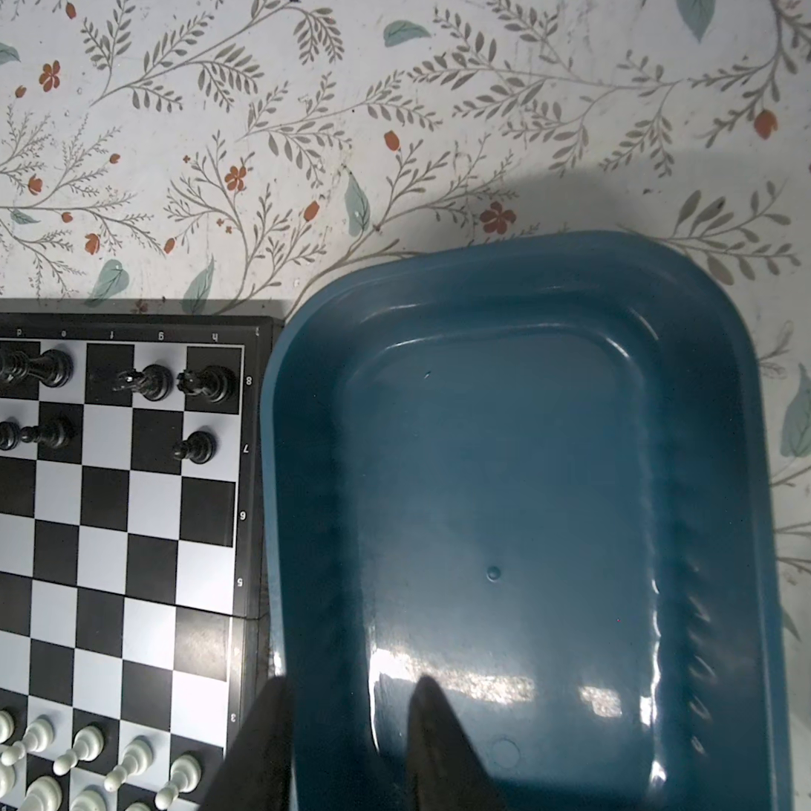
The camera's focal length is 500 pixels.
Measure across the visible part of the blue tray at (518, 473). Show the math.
Real size: about 16.4 cm
Edge pixels: (269, 582), (773, 549)
Apparent size = sqrt((773 - 269)^2 + (582 - 549)^2) = 505 px
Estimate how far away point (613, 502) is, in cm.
21.6
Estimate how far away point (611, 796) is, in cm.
21.8
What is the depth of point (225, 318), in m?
0.253
